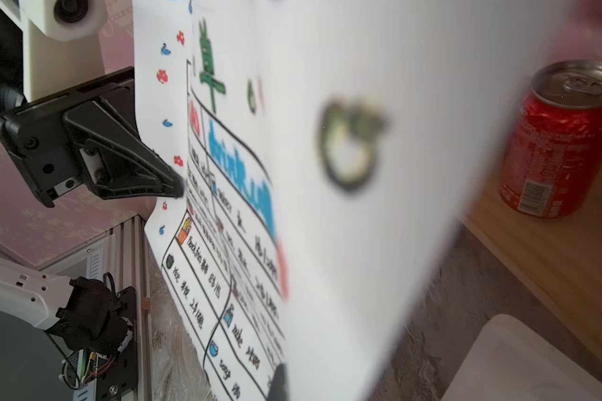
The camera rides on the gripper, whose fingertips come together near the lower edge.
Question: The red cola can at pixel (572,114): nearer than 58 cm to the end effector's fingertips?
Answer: yes

